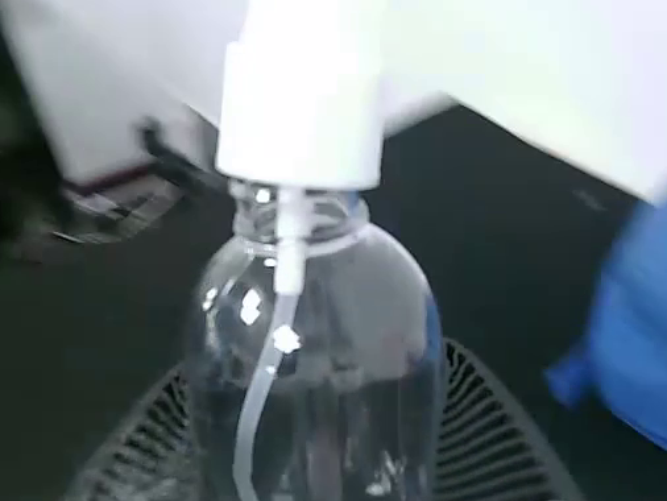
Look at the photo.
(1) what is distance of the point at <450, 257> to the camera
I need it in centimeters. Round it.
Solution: 39 centimeters
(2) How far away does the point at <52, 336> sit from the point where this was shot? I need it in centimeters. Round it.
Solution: 38 centimeters
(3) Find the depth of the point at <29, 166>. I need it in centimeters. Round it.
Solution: 157 centimeters
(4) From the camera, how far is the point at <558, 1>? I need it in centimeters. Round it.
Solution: 44 centimeters
